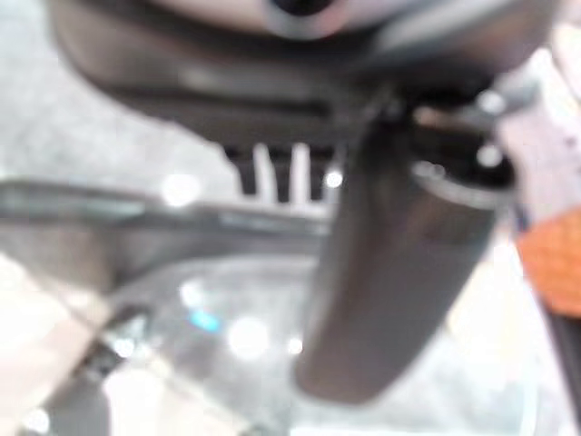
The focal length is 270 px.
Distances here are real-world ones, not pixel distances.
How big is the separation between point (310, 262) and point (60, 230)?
20.6 cm

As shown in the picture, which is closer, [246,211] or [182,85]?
[182,85]

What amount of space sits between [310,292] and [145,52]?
6.7cm

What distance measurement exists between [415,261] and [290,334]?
0.20 metres

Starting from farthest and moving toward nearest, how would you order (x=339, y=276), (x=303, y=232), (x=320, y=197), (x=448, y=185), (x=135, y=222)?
(x=303, y=232)
(x=135, y=222)
(x=320, y=197)
(x=339, y=276)
(x=448, y=185)

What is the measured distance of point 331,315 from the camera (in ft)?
0.23

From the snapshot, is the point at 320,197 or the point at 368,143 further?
the point at 320,197

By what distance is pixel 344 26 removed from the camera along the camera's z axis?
0.04m

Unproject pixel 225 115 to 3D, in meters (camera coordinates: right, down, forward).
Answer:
(-0.017, -0.025, 0.061)

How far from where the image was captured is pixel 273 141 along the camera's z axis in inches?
2.80

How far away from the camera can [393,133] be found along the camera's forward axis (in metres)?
0.05

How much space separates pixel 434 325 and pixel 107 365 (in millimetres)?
492

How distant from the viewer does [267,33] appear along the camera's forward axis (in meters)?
0.04

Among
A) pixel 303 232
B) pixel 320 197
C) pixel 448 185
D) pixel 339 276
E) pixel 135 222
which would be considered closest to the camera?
pixel 448 185

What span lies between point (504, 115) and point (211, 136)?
66 mm

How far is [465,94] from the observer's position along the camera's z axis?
0.05 meters

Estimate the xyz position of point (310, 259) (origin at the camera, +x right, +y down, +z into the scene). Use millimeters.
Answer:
(7, 30, 274)

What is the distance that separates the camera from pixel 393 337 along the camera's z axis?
0.213 ft

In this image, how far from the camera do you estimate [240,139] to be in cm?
7.2

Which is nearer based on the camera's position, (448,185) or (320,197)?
(448,185)

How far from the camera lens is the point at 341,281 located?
6.4cm

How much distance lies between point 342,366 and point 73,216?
0.23 metres

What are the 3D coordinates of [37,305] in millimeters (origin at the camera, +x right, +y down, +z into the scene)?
(-372, 108, 383)
